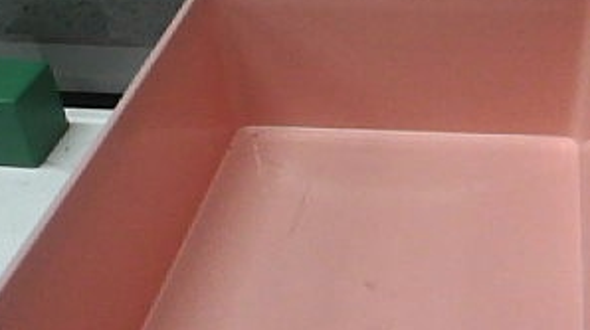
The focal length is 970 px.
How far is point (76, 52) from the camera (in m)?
0.639
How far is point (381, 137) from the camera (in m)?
0.616
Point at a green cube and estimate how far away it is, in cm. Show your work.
Pixel: (4, 109)
Endpoints: (4, 60), (4, 165)
Size in pixels = 165 − 60 = 105 px
Actual size ≈ 6.6 cm
Depth = focal length × actual size ÷ size in pixels = 970 × 6.6 ÷ 105 = 61.0 cm
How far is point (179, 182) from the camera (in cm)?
53.5
